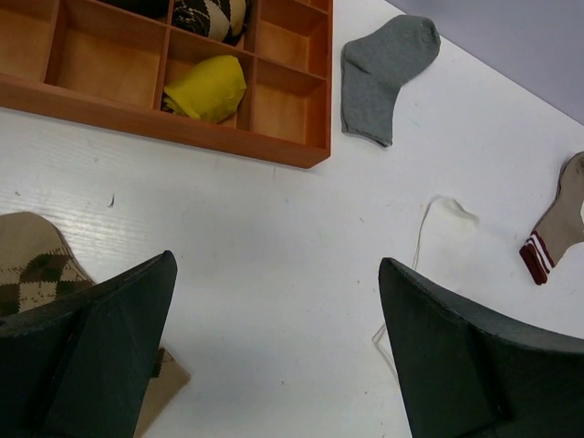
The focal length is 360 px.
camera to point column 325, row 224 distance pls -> 16 in.
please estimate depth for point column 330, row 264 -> 16 in.
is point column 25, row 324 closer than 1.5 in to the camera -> No.
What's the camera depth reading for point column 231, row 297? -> 14 in.
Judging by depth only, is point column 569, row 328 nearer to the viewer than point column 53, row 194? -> No.
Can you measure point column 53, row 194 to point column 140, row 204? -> 3 in.
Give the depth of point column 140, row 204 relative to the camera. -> 13 in.
